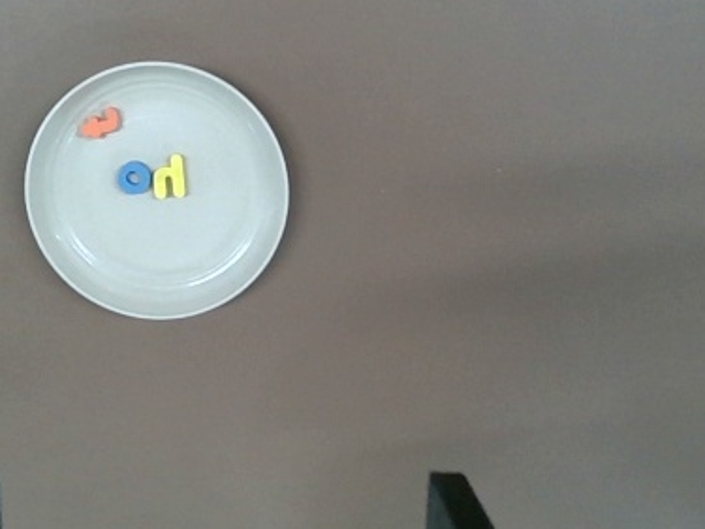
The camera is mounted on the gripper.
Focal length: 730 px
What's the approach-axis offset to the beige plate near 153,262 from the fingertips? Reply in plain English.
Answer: Measured along the approach axis, the fingertips are short of the beige plate near 153,262 by 42.1 cm.
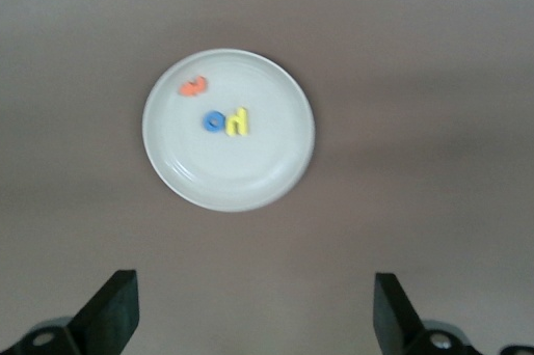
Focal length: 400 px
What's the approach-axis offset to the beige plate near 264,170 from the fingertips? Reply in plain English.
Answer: Measured along the approach axis, the fingertips are short of the beige plate near 264,170 by 34.6 cm.
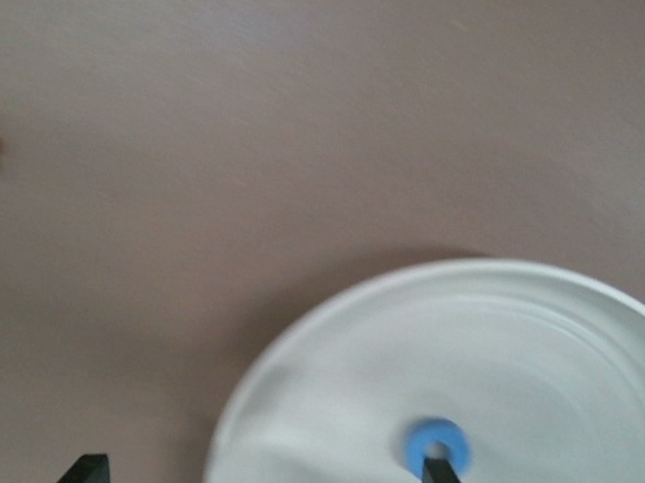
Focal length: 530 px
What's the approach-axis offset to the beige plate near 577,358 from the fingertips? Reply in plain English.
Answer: Measured along the approach axis, the fingertips are short of the beige plate near 577,358 by 3.7 cm.
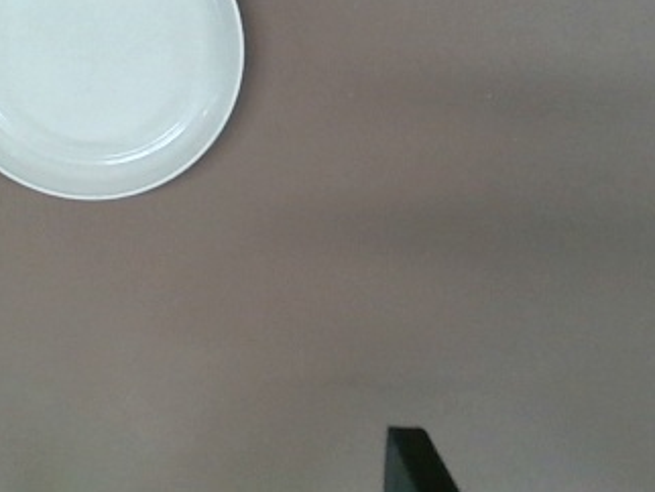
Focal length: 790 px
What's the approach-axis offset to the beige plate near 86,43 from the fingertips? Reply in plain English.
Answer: Measured along the approach axis, the fingertips are short of the beige plate near 86,43 by 36.1 cm.
